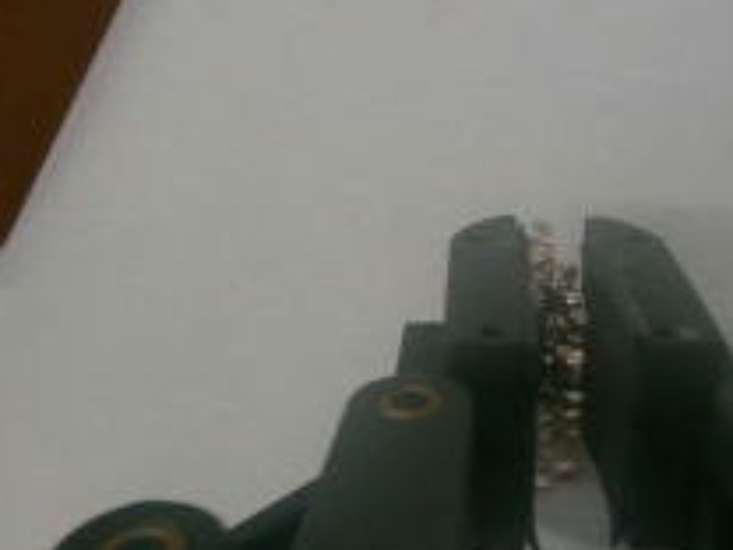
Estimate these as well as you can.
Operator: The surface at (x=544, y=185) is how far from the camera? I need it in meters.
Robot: Close to 0.14 m.
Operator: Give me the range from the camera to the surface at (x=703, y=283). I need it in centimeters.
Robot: Roughly 11 cm.
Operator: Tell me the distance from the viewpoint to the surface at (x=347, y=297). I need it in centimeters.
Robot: Approximately 16 cm.
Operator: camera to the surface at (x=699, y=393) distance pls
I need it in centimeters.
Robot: It's 7 cm away.
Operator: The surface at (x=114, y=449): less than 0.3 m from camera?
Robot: yes
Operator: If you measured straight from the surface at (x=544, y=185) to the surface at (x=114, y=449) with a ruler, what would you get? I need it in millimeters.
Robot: I'd say 118 mm.
